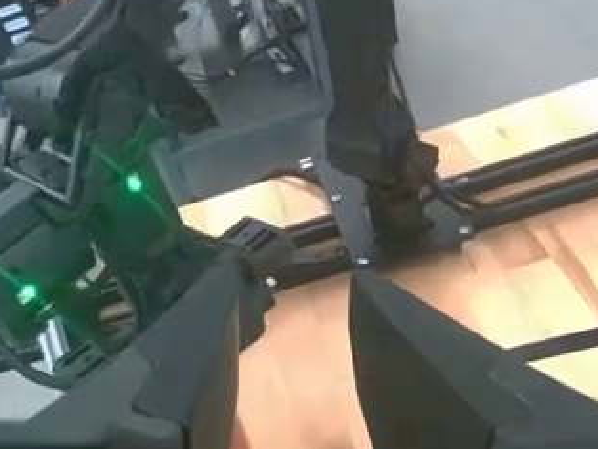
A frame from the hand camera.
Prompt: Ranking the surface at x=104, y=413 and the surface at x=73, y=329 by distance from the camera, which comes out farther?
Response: surface at x=73, y=329

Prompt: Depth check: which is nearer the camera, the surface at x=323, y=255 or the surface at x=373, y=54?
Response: surface at x=373, y=54

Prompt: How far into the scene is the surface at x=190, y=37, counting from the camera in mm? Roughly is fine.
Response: 2888

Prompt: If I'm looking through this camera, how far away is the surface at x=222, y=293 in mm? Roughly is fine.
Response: 97

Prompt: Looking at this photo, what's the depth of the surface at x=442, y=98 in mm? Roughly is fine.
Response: 2363

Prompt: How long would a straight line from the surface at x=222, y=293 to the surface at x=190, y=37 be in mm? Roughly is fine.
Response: 2971

